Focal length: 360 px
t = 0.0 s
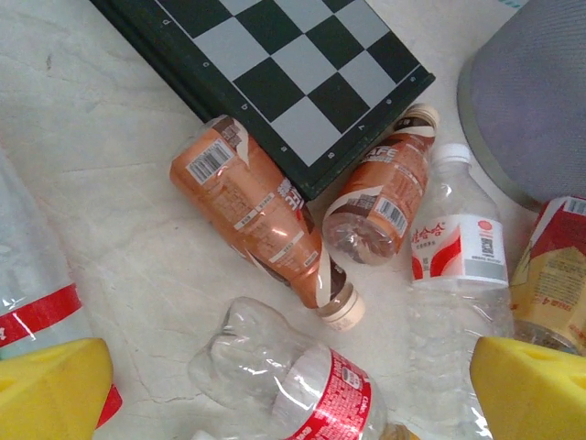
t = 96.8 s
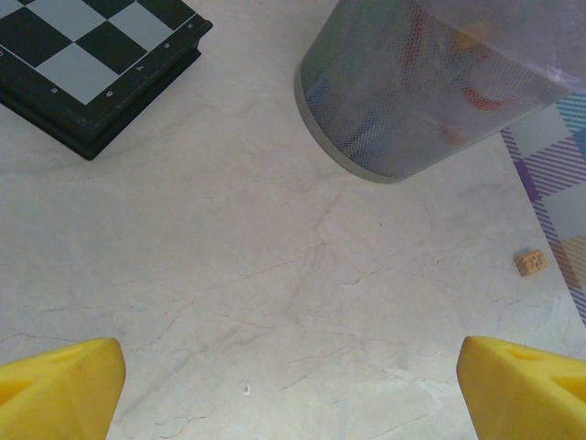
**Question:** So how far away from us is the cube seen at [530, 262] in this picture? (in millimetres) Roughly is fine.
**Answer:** 541 millimetres

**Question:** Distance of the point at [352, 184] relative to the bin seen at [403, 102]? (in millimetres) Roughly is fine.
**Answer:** 120 millimetres

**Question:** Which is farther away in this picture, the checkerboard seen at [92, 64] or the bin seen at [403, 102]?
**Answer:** the bin

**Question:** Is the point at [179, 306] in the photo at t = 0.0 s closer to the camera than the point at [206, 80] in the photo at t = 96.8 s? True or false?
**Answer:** true

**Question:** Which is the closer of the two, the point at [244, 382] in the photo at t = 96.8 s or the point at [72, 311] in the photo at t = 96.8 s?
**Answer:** the point at [72, 311] in the photo at t = 96.8 s

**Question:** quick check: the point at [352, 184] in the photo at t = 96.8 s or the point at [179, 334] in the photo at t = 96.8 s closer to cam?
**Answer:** the point at [179, 334] in the photo at t = 96.8 s

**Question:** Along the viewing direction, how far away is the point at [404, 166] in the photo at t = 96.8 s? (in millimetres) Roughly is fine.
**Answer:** 420 millimetres

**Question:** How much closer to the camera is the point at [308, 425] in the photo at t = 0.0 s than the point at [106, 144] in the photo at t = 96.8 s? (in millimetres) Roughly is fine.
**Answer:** 106 millimetres

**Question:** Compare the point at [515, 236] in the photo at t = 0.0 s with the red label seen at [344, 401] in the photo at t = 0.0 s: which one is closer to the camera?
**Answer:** the red label seen at [344, 401] in the photo at t = 0.0 s

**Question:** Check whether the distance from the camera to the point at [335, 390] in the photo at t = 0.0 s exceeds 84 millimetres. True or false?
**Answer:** true

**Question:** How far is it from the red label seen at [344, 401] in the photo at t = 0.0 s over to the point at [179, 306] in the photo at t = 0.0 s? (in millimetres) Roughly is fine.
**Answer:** 120 millimetres

